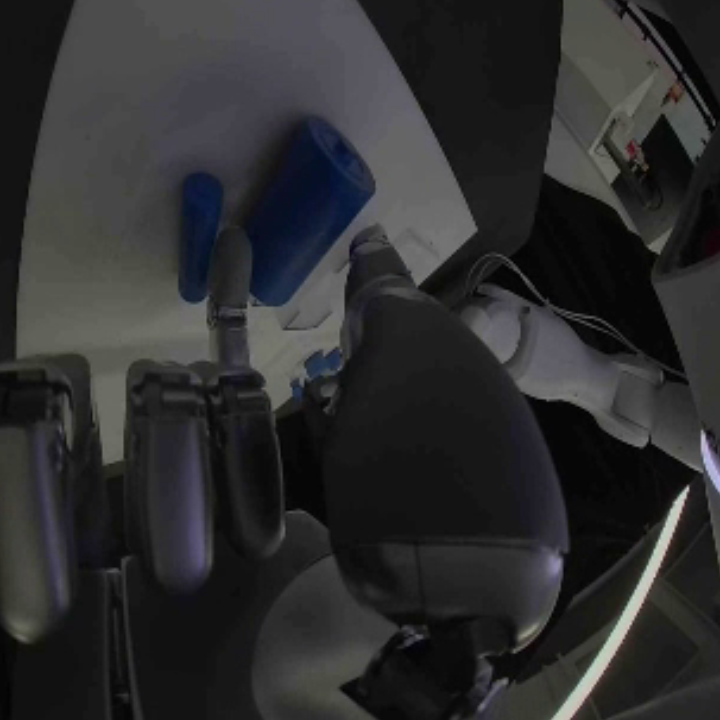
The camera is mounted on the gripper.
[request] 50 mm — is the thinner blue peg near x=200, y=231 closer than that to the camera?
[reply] No
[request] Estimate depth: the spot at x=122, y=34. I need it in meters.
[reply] 0.045
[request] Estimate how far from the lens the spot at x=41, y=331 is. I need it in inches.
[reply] 3.6
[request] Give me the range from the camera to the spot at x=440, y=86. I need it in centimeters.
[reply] 13.7
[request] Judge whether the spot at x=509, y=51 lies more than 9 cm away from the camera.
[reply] Yes
